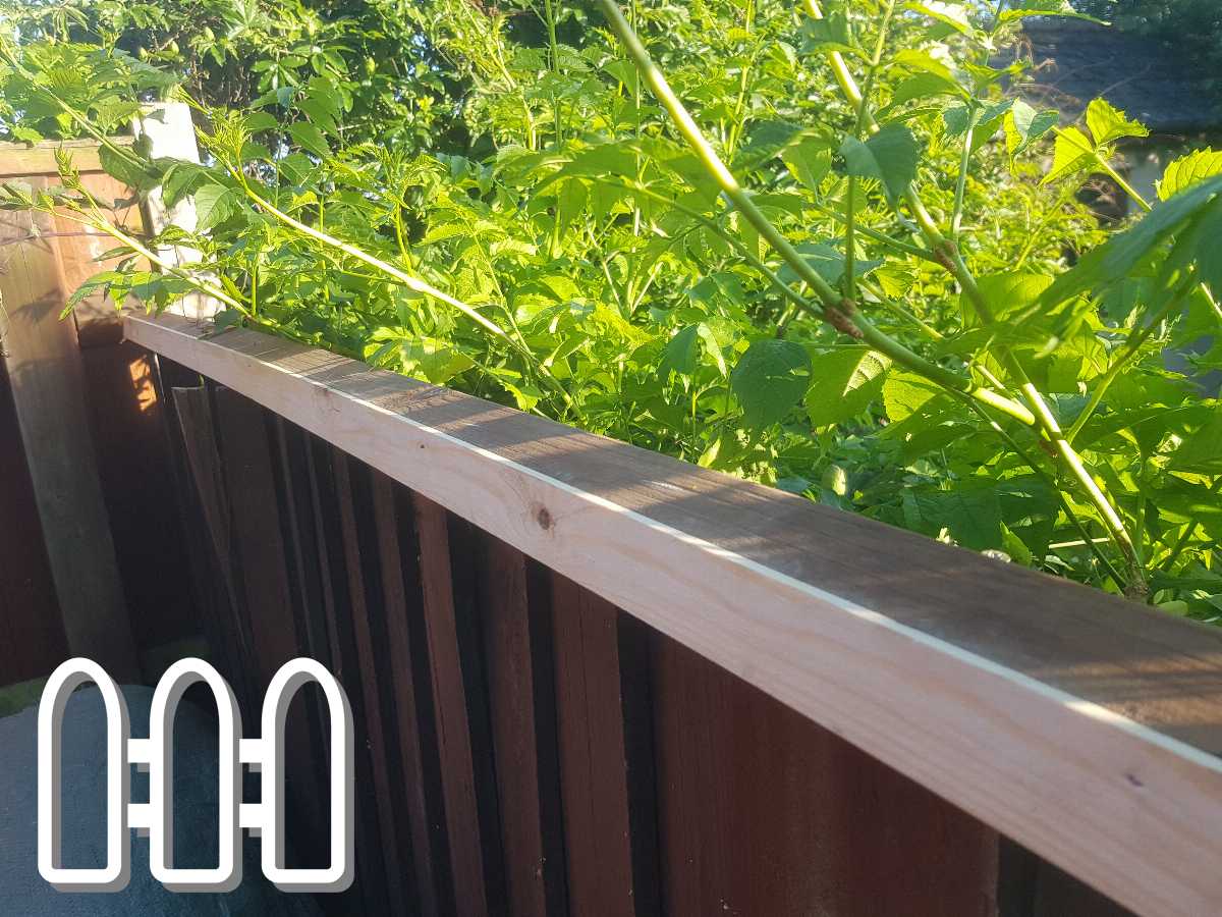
**Question:** In the actual world, the weathered wood plank @ (210, 531) is how far from the vertical fence slat @ (268, 597) (metres)? A rough figure will do.
**Answer:** approx 0.4 m

**Question:** By how much does the camera's distance to the weathered wood plank @ (210, 531) exceed its distance to the plant stem @ (403, 279) (metres)? A rough figure will do.
**Answer:** Just about 1.2 m.

**Question:** What is the distance between the plant stem @ (403, 279) and the spot at pixel (1193, 770), measured point to point (metres)? A rough figure will do.
**Answer:** I'd say 1.2 m.

**Question:** Tell me: the vertical fence slat @ (268, 597) or the spot at pixel (62, 497), which is nearer the camera?
**Answer:** The vertical fence slat @ (268, 597), I think.

**Question:** How do the spot at pixel (1193, 770) and the spot at pixel (770, 748) compare, which is closer to the camera?
**Answer:** The nearer one is the spot at pixel (1193, 770).

**Question:** Estimate the camera's range to the spot at pixel (546, 374). [metres] A rough figure will do.
**Answer:** Its depth is about 2.0 m.

